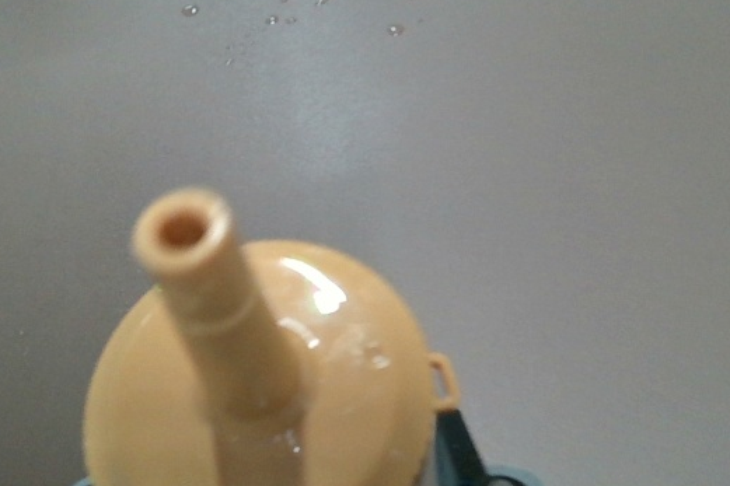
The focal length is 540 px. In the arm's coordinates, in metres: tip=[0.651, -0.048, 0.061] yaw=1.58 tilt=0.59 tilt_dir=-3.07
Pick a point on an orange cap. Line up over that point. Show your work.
Orange cap: at (259, 423)
Going straight down, the gripper lands at: (316, 427)
Error right in the picture ≈ -0.003 m
Error up in the picture ≈ -0.008 m
Picture right, in the arm's axes = (cos(yaw), sin(yaw)) = (cos(1.58), sin(1.58)) = (-0.009, 1.000)
Picture up, in the arm's axes = (-sin(yaw), cos(yaw)) = (-1.000, -0.009)
Move = error right × picture right + error up × picture up = -0.003 × (-0.009, 1.000) + (-0.008) × (-1.000, -0.009) = (0.008, -0.003) m
Goal = tip + move = (0.651, -0.048) + (0.008, -0.003) = (0.659, -0.051) m
Distance to move = √(0.008² + (-0.003)²) = 0.009 m
Lined up to begin with (within 0.02 m)? 0.009 < 0.02, so yes
